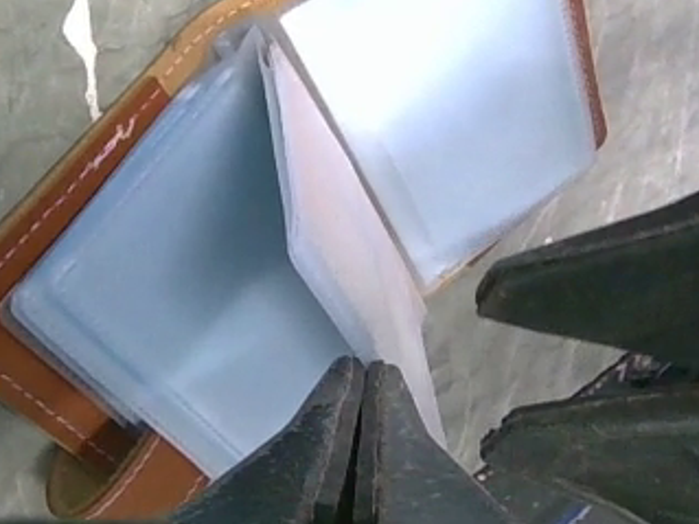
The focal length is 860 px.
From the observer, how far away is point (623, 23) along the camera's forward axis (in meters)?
0.30

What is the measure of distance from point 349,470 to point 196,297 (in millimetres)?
74

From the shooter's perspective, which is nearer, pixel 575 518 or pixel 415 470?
pixel 415 470

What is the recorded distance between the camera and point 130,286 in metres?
0.16

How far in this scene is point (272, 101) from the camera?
0.16m

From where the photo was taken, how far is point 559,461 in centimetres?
15.1

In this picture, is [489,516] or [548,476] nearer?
[489,516]

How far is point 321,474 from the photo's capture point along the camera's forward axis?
3.66 inches

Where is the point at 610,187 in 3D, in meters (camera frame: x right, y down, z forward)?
(0.101, -0.029, 0.326)

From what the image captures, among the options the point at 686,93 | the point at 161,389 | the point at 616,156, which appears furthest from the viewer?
the point at 686,93

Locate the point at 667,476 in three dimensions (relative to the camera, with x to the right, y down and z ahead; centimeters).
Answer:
(5.7, 3.9, 15.1)

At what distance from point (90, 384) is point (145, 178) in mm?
39

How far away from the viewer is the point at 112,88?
0.505 ft

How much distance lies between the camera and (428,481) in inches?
3.56

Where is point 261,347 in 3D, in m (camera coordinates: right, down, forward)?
(-0.017, 0.017, 0.171)

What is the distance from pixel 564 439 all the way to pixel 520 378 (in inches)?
6.25

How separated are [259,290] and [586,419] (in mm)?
67

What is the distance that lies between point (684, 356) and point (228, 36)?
12.0cm

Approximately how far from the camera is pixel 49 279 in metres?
0.15

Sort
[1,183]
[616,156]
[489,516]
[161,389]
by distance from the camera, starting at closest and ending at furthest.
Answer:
[489,516] → [1,183] → [161,389] → [616,156]

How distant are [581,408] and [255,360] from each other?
0.06 metres

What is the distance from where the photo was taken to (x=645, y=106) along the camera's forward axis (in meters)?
0.33
